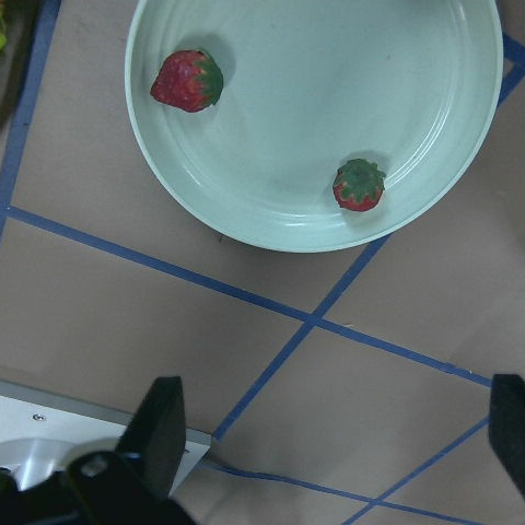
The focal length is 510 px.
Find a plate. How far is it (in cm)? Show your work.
Location: (388, 82)
Opposite edges: (132, 125), (489, 125)
Size in the image = 489 - 132 = 357 px
Physical size ≈ 19.3 cm
Distance from the camera = focal length · physical size / size in the image = 510 · 19.3 / 357 = 27.6 cm
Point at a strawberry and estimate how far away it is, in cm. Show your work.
Location: (188, 82)
Opposite edges: (161, 69), (220, 90)
Size in the image = √((220 - 161)² + (90 - 69)²) = 63 px
Physical size ≈ 3.0 cm
Distance from the camera = focal length · physical size / size in the image = 510 · 3.0 / 63 = 24.3 cm
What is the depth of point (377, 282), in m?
0.390
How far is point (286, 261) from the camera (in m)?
0.371
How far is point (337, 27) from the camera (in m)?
0.265
